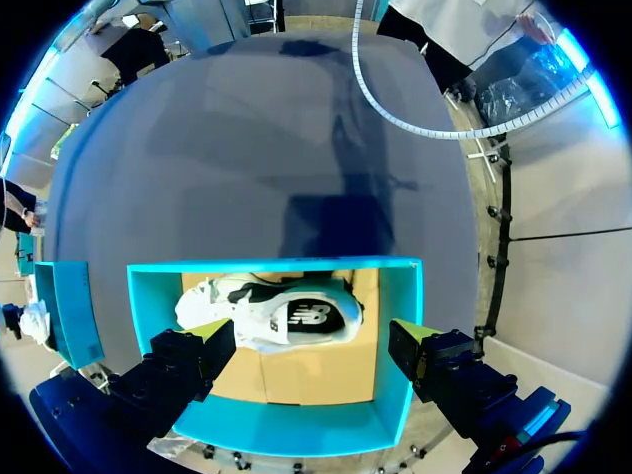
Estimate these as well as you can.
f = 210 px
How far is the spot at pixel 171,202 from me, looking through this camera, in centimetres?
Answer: It's 34.9 cm away.
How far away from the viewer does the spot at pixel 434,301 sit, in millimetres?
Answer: Close to 344 mm.
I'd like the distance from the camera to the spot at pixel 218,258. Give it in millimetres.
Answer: Looks like 342 mm.
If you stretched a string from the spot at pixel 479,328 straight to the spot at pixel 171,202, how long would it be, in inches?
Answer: Straight line: 69.7 in.
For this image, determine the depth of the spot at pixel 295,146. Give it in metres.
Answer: Somewhere near 0.361 m.
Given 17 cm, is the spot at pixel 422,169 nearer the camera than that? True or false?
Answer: False
